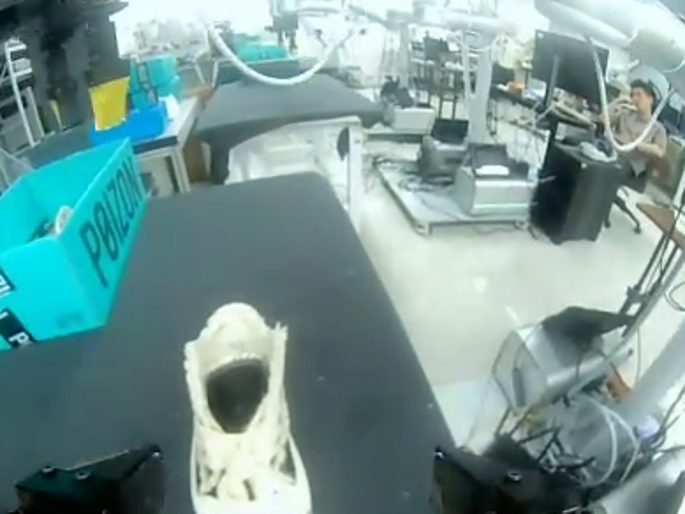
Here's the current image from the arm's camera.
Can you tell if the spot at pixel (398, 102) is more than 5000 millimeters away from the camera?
nope

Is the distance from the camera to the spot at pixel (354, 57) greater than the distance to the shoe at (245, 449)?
yep

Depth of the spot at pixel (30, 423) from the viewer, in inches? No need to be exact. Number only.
12

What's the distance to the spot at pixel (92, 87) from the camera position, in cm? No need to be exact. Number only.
19

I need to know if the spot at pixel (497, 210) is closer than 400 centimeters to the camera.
yep

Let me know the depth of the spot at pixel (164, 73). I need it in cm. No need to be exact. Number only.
162

